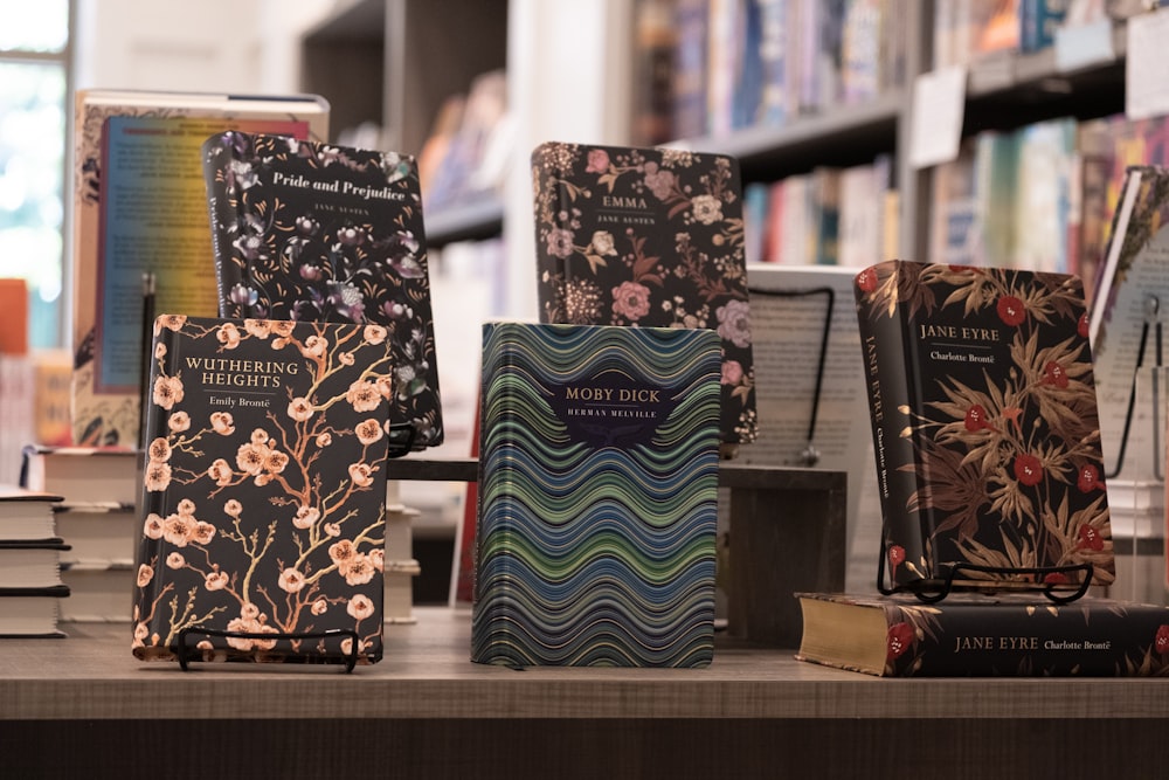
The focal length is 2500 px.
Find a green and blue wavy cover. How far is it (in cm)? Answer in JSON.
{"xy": [597, 496], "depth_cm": 137.6}
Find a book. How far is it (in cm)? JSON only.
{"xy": [147, 229], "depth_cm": 160.0}
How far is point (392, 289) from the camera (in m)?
1.484
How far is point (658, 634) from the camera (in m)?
1.374
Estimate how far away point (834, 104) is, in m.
2.320
